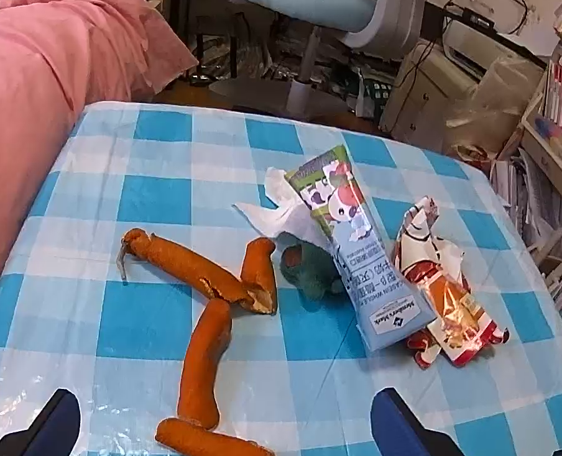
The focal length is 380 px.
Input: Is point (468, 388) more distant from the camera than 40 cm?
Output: no
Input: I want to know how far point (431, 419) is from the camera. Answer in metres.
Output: Maybe 0.213 m.
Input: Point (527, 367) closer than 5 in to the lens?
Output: no
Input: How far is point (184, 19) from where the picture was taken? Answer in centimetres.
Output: 134.4 cm or so.
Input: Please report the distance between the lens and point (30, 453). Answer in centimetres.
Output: Estimated at 6.3 cm.
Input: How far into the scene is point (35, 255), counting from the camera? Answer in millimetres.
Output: About 220 mm from the camera.
